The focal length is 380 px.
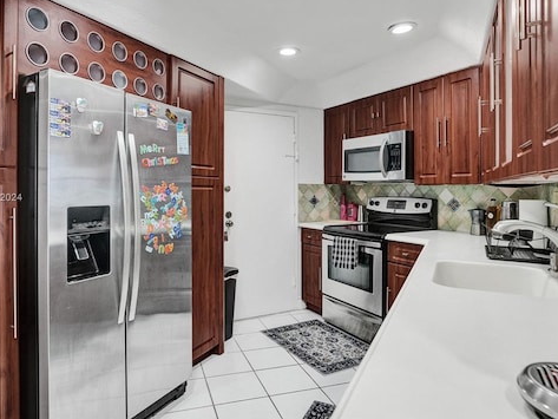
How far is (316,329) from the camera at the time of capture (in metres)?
3.61

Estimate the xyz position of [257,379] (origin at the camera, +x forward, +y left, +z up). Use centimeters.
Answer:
(264, 15, -118)

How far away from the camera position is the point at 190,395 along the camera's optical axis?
240cm

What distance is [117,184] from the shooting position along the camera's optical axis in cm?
177

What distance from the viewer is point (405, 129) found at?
345 cm

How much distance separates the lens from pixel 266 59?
10.5 feet

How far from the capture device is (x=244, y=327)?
11.9ft

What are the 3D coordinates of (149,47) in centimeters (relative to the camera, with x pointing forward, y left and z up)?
(223, 80, 100)

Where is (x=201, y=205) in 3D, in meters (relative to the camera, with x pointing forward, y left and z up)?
(2.71, 0.57, 0.03)

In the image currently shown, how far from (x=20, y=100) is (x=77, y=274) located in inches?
31.5

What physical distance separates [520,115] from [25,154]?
1.87m

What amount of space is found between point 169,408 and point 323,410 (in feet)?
3.02

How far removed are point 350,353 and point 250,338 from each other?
869 mm

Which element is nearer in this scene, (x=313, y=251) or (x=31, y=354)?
(x=31, y=354)

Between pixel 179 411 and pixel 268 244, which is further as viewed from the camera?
pixel 268 244

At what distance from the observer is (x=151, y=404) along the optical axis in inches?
81.8

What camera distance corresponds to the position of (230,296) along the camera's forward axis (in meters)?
3.29

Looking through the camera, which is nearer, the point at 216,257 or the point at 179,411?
the point at 179,411

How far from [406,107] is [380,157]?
0.48 metres

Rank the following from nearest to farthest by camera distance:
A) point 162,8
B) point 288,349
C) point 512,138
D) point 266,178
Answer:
point 512,138, point 162,8, point 288,349, point 266,178

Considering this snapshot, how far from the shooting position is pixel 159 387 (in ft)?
6.95

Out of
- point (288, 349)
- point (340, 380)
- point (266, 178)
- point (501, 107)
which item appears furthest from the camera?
point (266, 178)

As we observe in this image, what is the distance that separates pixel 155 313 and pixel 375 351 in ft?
4.98
